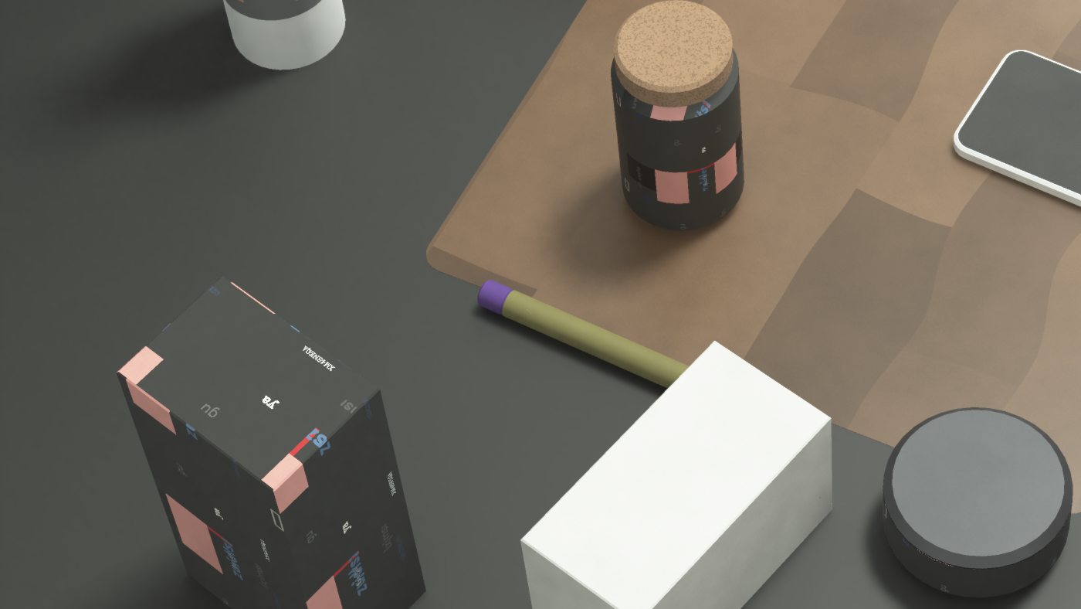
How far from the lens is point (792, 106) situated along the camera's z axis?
1.582 meters

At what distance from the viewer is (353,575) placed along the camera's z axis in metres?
1.373

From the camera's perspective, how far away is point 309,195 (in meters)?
1.576

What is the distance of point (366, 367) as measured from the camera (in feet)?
4.966

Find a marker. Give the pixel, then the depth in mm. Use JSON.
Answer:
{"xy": [580, 334], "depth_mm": 1498}

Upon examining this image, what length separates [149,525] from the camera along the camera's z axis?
4.832ft

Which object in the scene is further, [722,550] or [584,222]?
[584,222]

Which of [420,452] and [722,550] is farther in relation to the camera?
[420,452]

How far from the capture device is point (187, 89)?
162.2 centimetres

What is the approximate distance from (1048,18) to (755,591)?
1.202 feet

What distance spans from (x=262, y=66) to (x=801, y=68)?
0.916 feet

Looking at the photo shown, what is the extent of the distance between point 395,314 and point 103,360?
14.5 cm

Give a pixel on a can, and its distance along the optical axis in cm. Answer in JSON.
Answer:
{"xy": [977, 502], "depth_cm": 140.2}

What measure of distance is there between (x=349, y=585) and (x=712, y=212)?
284mm

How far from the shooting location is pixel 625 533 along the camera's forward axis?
4.449 ft

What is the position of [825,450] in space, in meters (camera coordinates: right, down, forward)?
(0.128, 0.065, 1.398)

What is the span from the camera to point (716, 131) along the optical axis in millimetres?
1482

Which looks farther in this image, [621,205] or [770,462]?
[621,205]

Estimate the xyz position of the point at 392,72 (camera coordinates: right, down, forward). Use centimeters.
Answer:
(-7.6, -12.0, 161.7)
